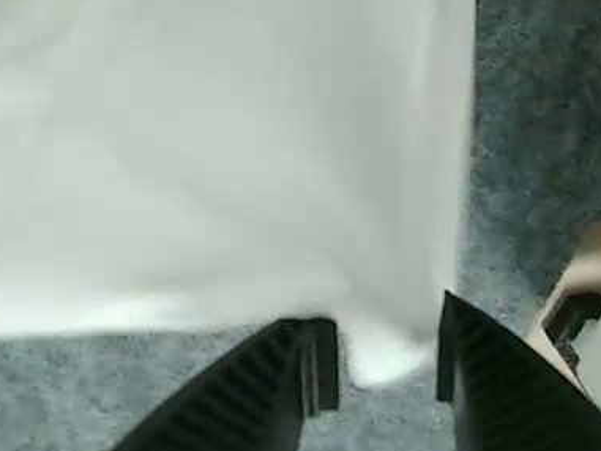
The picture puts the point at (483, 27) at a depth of 15.7 cm.
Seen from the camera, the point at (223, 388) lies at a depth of 10.7 cm.
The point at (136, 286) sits 16.6 cm from the camera.
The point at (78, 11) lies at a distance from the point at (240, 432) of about 9.2 cm.
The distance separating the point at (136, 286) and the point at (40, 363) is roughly 4.6 cm.
